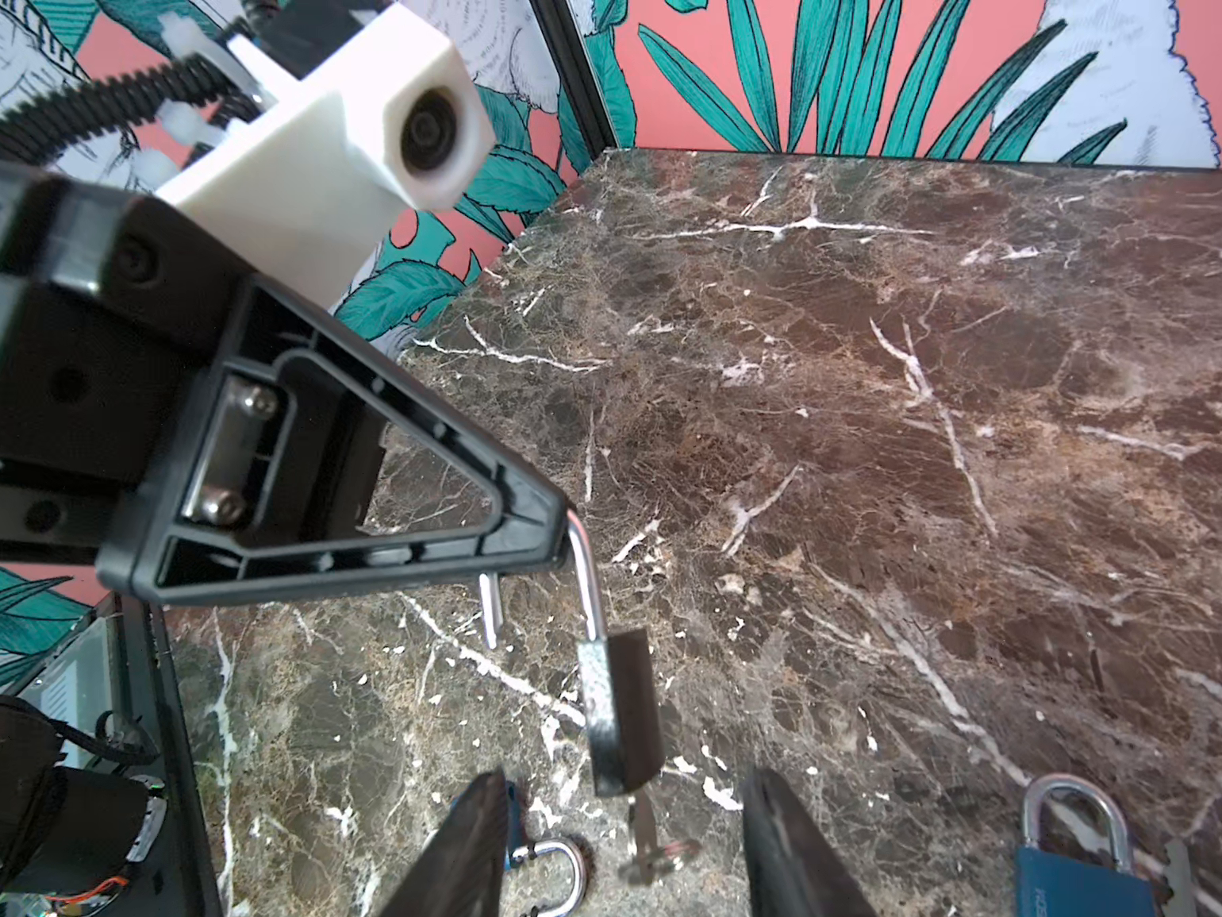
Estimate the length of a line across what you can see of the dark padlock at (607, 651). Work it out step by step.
True size ≈ 1.4 cm
Edge pixels: (578, 656), (648, 645)
Size in pixels = √((648 - 578)² + (656 - 645)²) = 71 px
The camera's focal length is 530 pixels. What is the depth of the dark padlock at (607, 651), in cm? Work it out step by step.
Depth = focal length · true size / size in pixels = 530 · 1.4 / 71 = 10.5 cm
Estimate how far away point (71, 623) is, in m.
0.565
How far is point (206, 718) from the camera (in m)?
0.414
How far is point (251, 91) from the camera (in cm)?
13.6
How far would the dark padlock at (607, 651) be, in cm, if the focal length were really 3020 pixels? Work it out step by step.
Depth = focal length · true size / size in pixels = 3020 · 1.4 / 71 = 59.5 cm
